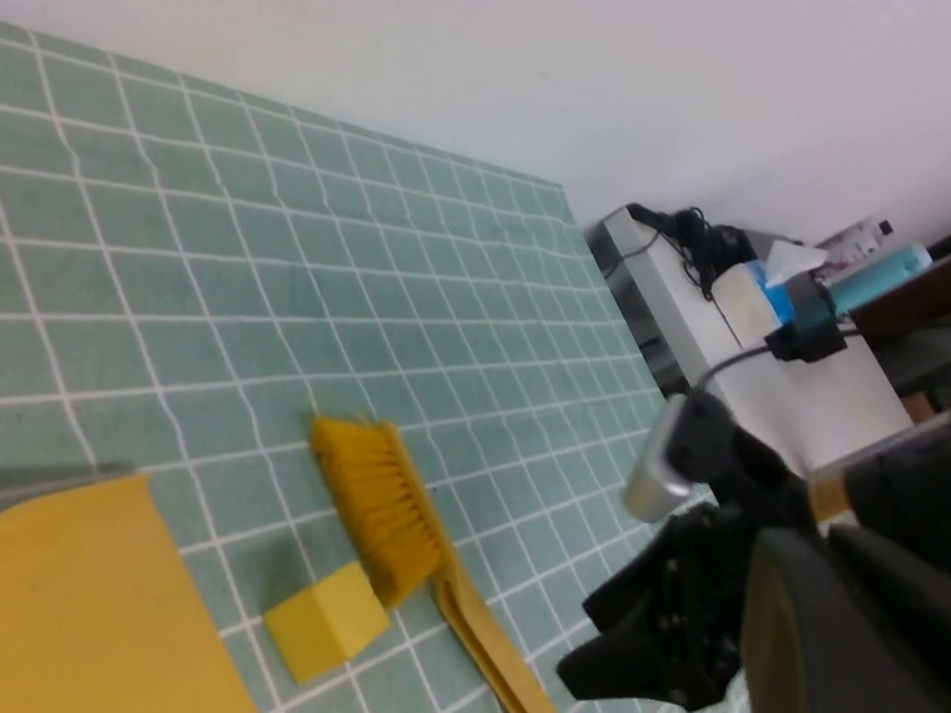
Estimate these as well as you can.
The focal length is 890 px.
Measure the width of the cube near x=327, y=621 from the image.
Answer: 1.8 in
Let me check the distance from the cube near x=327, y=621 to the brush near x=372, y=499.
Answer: 4.0 in
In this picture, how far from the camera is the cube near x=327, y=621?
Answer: 15.3 in
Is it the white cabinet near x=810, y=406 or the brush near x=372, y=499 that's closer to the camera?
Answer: the brush
